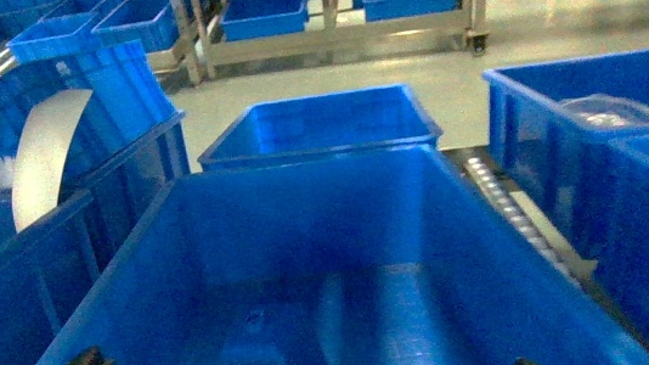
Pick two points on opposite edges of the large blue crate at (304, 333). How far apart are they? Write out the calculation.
True size: about 32.5 cm
Edges: (58, 335), (624, 332)
Size in pixels = sqrt((624 - 58)^2 + (335 - 332)^2) = 566 px
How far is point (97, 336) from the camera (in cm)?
35.2
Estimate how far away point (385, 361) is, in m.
0.49
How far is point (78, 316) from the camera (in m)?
0.34
